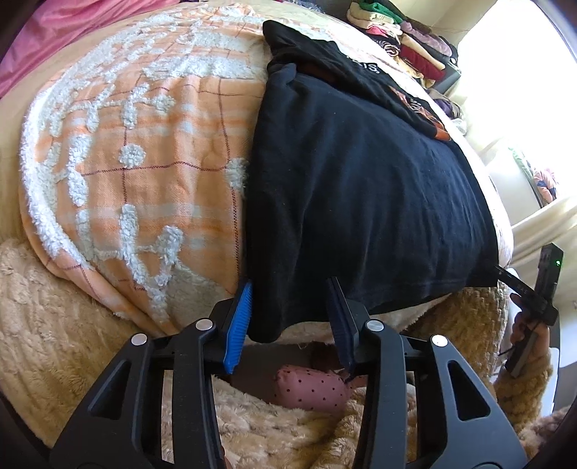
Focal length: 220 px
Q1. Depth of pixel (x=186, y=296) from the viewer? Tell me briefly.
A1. The depth of pixel (x=186, y=296) is 12.3cm.

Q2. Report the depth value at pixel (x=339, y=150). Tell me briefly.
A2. Along the camera's viewing axis, pixel (x=339, y=150) is 15.6cm out.

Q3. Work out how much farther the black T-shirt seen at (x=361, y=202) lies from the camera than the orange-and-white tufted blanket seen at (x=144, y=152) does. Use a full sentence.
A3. With the orange-and-white tufted blanket seen at (x=144, y=152) set to zero depth, the black T-shirt seen at (x=361, y=202) sits at 4.3cm.

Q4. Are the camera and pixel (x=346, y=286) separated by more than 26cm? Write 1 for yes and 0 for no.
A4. 0

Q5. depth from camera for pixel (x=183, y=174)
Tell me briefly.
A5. Pixel (x=183, y=174) is at a depth of 11.8cm.

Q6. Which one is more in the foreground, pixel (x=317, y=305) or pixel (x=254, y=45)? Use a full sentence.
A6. Weighing pixel (x=317, y=305) against pixel (x=254, y=45) for camera distance, the nearer is pixel (x=317, y=305).

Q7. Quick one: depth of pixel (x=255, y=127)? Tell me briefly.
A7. Looking through the camera, pixel (x=255, y=127) is about 13.4cm away.

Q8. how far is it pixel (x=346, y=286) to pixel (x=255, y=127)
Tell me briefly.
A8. The estimated distance from pixel (x=255, y=127) to pixel (x=346, y=286) is 12.3cm.

